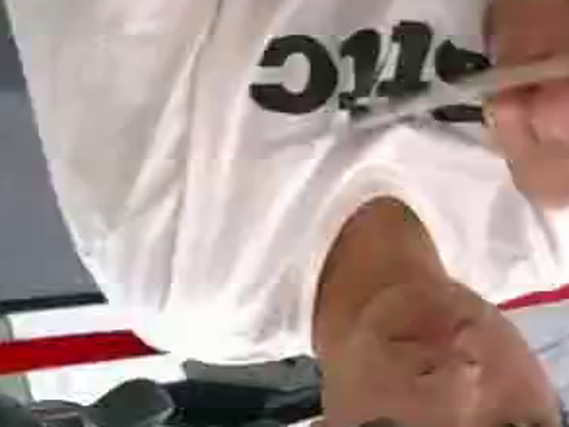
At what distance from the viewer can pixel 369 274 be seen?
1.846 ft

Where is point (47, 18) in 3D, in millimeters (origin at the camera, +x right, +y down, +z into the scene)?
(-161, -132, 568)

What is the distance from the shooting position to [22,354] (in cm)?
111.5

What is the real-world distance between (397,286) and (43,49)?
0.285 meters

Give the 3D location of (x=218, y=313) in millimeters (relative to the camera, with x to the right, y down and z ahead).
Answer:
(-43, 64, 538)

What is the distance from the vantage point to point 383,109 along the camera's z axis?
2.004ft

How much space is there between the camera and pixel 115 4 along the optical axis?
1.802 ft

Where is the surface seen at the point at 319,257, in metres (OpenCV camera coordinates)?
(0.023, 0.029, 0.563)

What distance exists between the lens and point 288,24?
565mm

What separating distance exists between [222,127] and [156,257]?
9.1 centimetres

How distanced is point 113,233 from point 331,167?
0.508 feet

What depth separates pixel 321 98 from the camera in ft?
1.871

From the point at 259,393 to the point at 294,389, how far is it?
0.054 m

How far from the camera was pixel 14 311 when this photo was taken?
3517 mm

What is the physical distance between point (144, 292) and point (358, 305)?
0.140 m

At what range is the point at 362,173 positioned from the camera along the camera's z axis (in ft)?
1.936

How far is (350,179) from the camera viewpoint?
58.3 cm
